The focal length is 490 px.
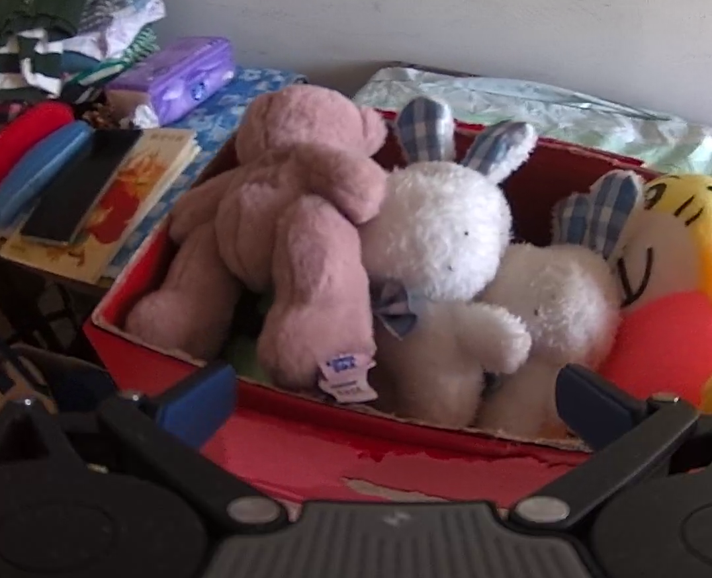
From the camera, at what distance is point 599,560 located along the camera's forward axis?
0.05m

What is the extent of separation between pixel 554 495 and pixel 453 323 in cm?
13.4

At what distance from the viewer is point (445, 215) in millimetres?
186

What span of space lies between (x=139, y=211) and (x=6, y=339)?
716 millimetres

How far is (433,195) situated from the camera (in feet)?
0.62

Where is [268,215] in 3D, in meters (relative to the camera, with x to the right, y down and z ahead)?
(-0.034, -0.028, 0.189)

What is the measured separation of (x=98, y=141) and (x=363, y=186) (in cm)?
43.7

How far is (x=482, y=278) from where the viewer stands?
193 millimetres

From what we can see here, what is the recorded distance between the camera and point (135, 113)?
515mm

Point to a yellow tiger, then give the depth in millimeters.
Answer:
(697, 270), 183 millimeters

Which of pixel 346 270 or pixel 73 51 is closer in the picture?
pixel 346 270

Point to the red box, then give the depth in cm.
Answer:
(439, 462), 15.6 cm

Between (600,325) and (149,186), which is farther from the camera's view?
(149,186)

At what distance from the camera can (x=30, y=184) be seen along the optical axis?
1.370 ft

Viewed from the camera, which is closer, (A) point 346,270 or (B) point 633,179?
(A) point 346,270

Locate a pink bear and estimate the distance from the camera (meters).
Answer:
(287,217), 0.183 meters

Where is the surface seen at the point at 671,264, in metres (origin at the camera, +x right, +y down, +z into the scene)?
(0.145, -0.009, 0.193)

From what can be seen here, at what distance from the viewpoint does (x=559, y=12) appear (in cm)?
53.5

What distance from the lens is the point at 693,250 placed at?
0.19 meters

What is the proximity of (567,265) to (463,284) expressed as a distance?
0.05 m
